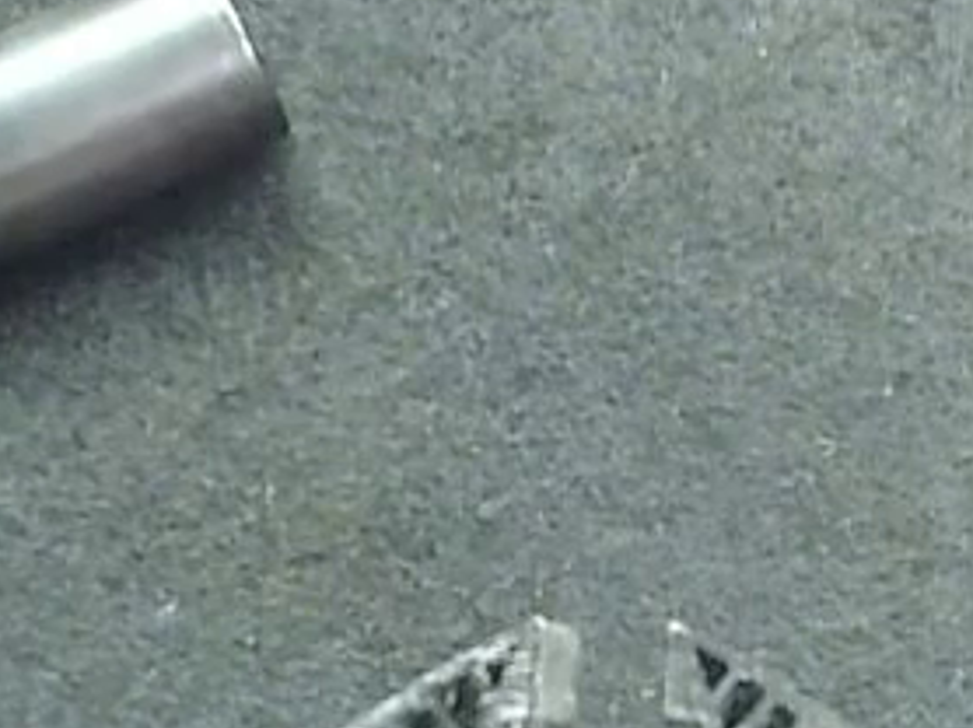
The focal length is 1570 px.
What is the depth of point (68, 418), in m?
0.150
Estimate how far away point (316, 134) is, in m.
0.158
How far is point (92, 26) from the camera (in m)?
0.145
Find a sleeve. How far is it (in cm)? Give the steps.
Location: (64, 124)
Edges: (22, 28), (102, 218)
Span in the image = sqrt((102 - 22)^2 + (218 - 28)^2) = 206 px
Real span ≈ 1.8 cm
Depth = focal length * real span / span in the image = 1570 * 1.8 / 206 = 13.7 cm
